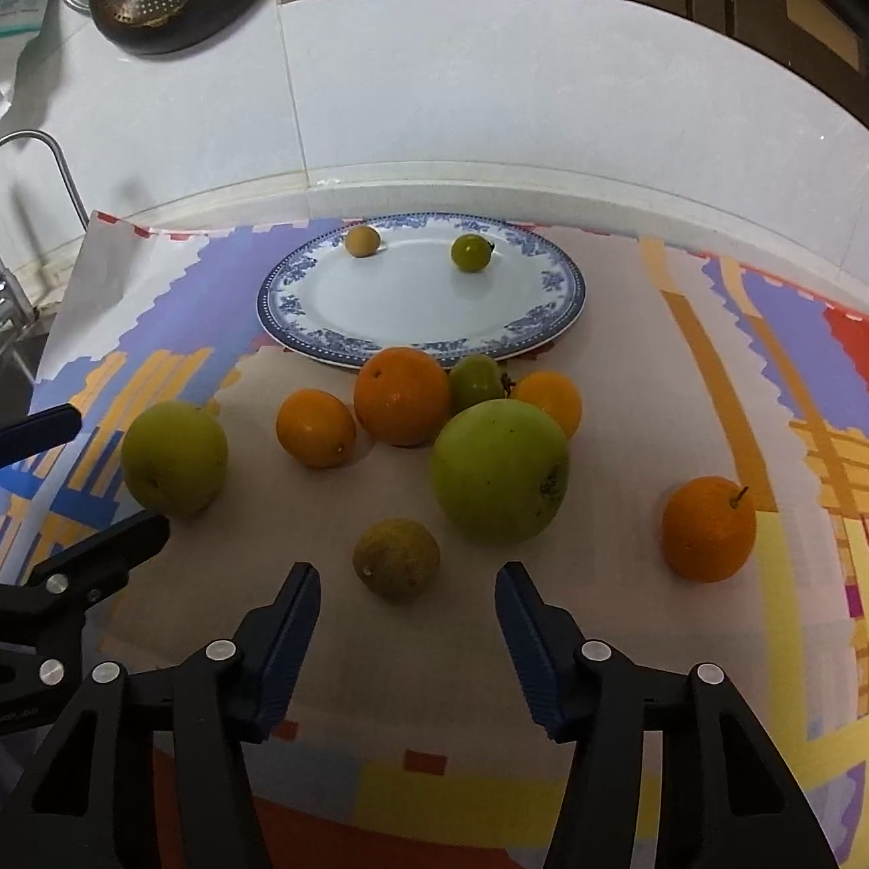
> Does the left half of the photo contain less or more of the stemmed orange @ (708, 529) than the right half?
less
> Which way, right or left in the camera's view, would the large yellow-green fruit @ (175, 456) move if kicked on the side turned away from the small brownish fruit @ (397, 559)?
right
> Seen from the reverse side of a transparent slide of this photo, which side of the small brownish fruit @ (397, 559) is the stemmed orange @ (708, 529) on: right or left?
left
